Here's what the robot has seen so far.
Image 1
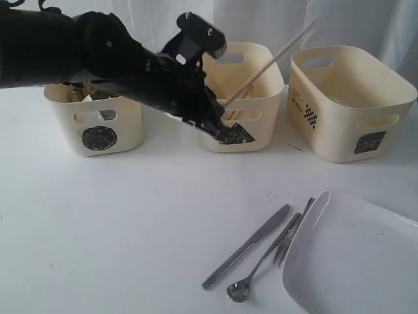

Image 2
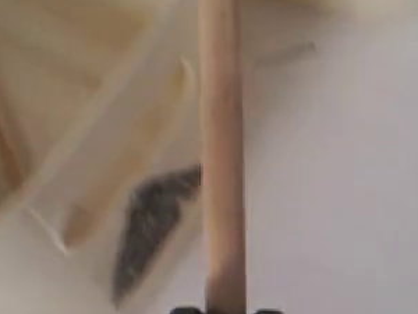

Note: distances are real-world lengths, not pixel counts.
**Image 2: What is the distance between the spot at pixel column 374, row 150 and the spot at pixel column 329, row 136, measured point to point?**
1.0 in

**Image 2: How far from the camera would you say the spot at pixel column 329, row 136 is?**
14.3 in

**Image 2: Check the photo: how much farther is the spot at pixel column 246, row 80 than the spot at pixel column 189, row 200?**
2.9 in

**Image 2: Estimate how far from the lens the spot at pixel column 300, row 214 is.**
13.5 in

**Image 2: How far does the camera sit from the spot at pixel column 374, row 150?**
13.9 in

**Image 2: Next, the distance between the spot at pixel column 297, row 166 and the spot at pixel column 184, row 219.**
2.8 in

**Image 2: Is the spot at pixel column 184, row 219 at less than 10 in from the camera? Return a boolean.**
false

